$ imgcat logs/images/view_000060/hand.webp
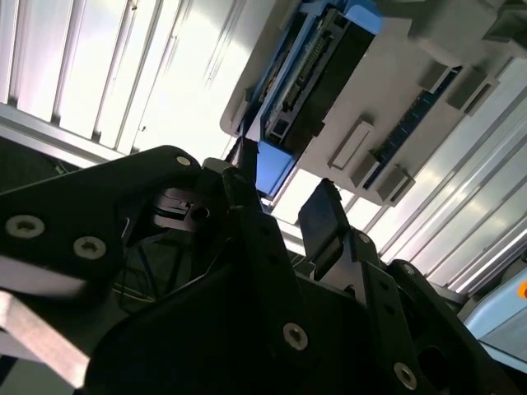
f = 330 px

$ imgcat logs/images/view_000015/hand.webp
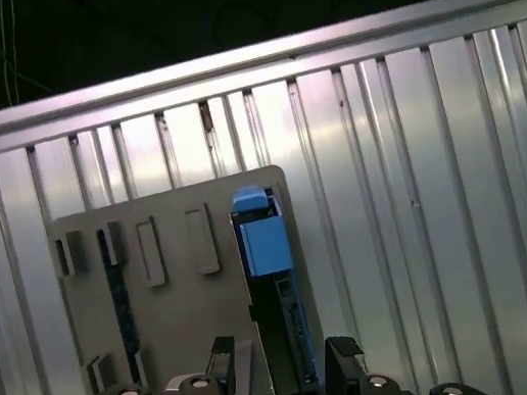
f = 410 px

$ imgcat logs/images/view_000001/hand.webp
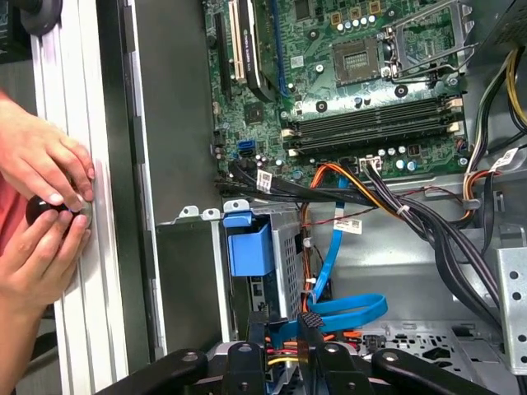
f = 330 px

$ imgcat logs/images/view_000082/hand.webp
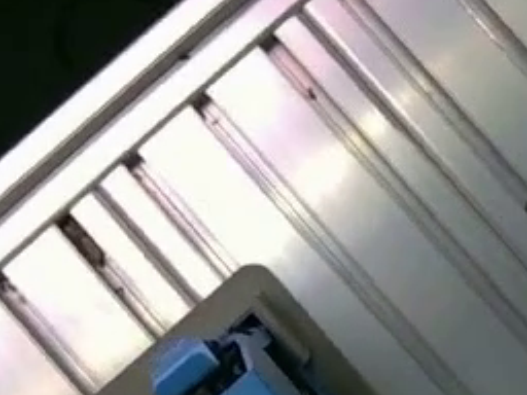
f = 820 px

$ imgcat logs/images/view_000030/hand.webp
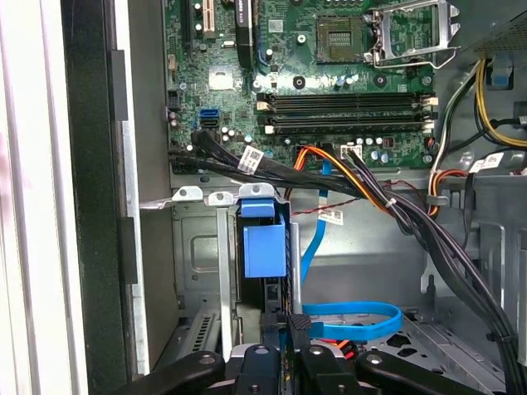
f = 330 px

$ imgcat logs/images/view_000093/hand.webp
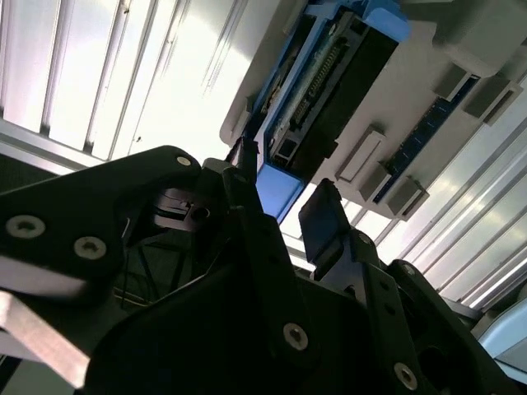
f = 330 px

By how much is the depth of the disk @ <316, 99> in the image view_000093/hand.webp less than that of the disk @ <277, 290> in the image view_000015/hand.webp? 6.3 cm
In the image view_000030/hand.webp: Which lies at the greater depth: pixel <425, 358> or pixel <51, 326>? pixel <51, 326>
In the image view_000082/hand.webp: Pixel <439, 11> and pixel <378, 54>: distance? 3.3 cm
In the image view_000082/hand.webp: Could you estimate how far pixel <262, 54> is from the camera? 36.9 cm
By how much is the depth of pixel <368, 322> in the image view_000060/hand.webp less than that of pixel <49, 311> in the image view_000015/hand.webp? 27.2 cm
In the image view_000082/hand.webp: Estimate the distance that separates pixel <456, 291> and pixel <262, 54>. 13.4 cm
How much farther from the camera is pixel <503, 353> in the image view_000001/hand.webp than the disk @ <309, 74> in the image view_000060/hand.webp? 10.2 cm
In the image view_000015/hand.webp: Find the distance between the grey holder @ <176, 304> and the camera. 34.5 cm
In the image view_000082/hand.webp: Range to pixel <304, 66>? 36.8 cm
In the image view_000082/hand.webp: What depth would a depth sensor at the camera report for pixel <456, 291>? 34.9 cm
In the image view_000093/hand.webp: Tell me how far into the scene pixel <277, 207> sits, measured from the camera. 15.5 cm
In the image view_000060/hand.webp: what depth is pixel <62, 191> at 7.6 cm
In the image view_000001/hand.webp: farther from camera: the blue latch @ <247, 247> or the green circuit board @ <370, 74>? the green circuit board
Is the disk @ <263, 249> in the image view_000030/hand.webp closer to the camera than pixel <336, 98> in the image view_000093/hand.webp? nope
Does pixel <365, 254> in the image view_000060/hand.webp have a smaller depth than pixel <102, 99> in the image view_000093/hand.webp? yep
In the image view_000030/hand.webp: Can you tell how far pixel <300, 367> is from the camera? 11.4 cm
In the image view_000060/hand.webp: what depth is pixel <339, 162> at 32.9 cm
